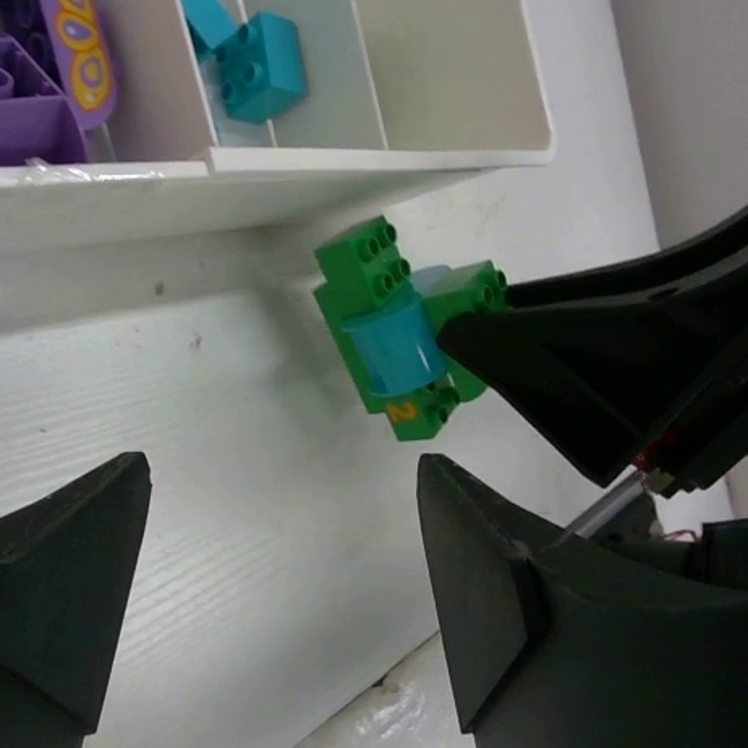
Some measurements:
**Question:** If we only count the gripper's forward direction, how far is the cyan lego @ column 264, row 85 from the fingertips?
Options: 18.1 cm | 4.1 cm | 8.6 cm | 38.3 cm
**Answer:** 18.1 cm

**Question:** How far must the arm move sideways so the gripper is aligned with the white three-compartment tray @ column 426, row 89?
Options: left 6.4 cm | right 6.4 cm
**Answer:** right 6.4 cm

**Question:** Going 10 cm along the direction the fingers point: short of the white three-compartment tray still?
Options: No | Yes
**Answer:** Yes

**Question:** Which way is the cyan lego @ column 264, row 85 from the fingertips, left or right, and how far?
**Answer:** left 1.5 cm

